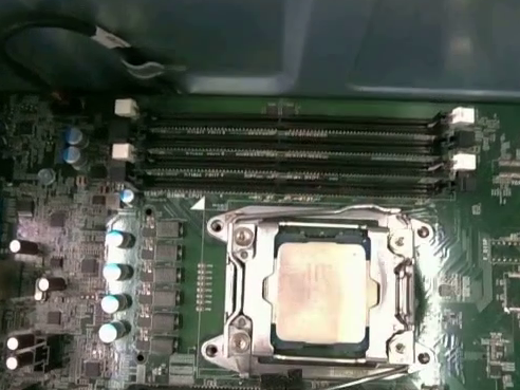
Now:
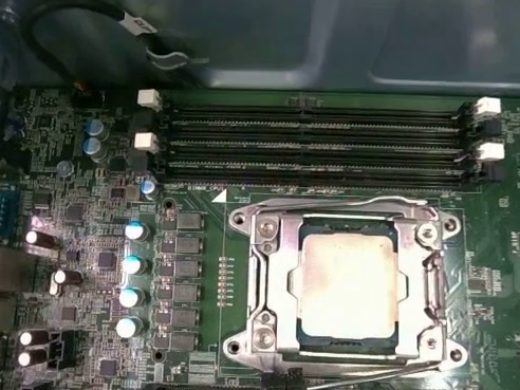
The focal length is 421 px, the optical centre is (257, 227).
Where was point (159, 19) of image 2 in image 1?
[132, 32]
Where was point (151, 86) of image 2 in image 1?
[129, 94]
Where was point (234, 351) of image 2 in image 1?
[211, 354]
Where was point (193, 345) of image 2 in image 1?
[173, 348]
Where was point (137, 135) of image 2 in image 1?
[115, 146]
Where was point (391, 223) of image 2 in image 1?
[365, 231]
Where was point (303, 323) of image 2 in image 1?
[278, 328]
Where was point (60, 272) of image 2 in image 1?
[44, 279]
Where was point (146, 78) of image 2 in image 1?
[125, 84]
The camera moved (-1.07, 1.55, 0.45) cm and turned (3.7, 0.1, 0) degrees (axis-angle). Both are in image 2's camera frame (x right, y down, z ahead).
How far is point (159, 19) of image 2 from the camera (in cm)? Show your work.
Same point in image 1: (132, 32)
Lens distortion: small
With the camera's turn undone = (132, 32) rotated by (-3.7, -0.1, 0) degrees = (135, 64)
Disparity in y = 64 - 19 = 45 px
Pixels from centre = 64 - 227 = -163 px
Depth = (focal length * move down - pixels from centre * move ahead) / disparity = (421 * 1.55 - (-163) * 0.45) / 45 = (652.55 - (-73.35)) / 45 = 725.9 / 45 = 16.1 cm
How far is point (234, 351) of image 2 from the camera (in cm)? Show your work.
Same point in image 1: (211, 354)
Lens distortion: small
With the camera's turn undone = (211, 354) rotated by (-3.7, -0.1, 0) degrees = (209, 384)
Disparity in y = 384 - 351 = 33 px
Pixels from centre = 384 - 227 = 157 px
Depth = (focal length * move down - pixels from centre * move ahead) / disparity = (421 * 1.55 - 157 * 0.45) / 33 = (652.55 - 70.65) / 33 = 581.9 / 33 = 17.6 cm
